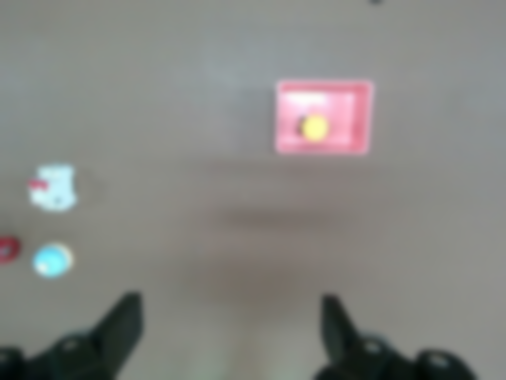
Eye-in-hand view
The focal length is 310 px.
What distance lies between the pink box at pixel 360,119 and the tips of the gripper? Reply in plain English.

That's about 42.9 cm.

